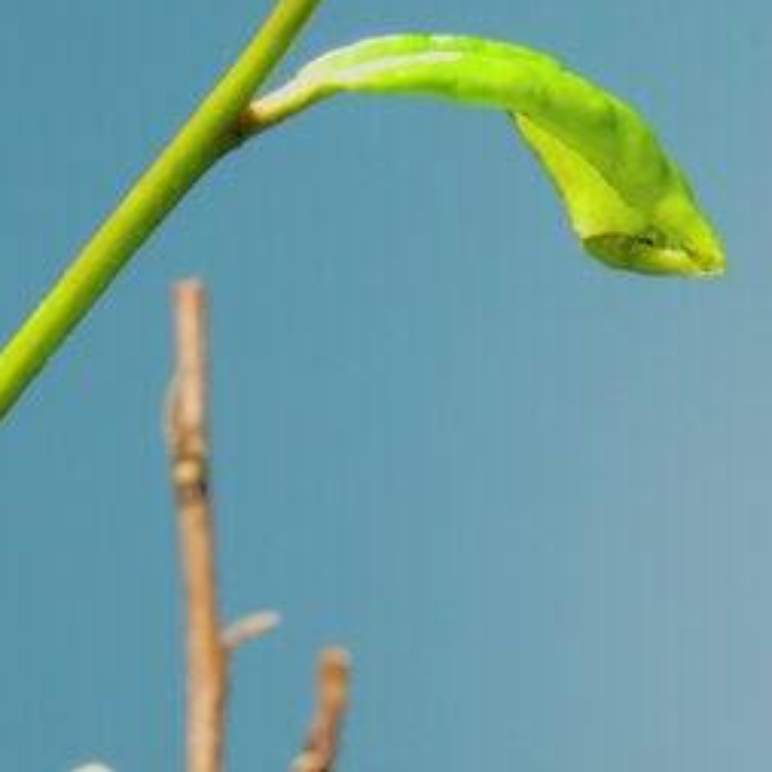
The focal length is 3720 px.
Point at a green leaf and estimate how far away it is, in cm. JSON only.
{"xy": [550, 126], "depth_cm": 16.1}
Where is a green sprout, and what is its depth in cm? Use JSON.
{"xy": [236, 108], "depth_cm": 15.5}
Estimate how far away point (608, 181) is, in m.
0.166
